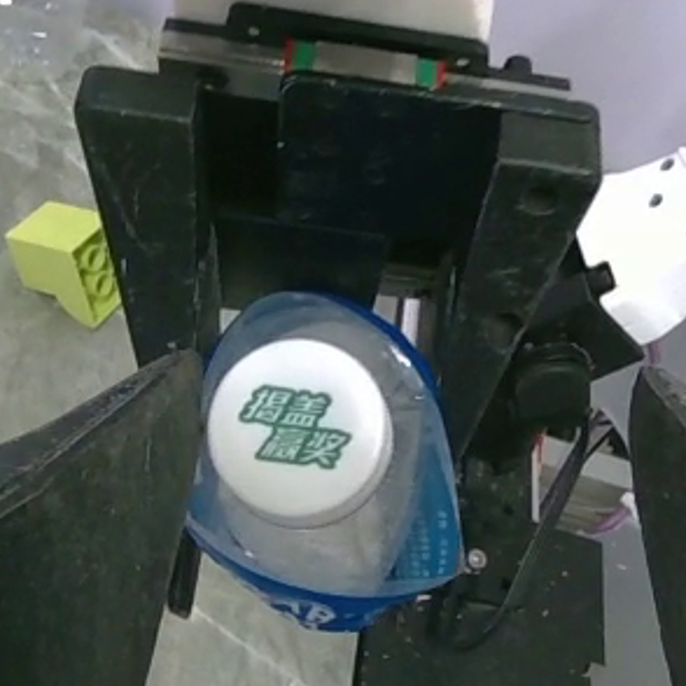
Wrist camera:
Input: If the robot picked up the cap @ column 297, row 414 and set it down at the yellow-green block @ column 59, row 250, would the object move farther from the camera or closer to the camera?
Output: farther
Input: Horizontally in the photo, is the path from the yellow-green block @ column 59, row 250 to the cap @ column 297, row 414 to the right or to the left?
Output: right
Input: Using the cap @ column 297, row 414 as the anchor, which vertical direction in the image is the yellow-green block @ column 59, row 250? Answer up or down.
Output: up
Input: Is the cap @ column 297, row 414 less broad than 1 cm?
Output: no
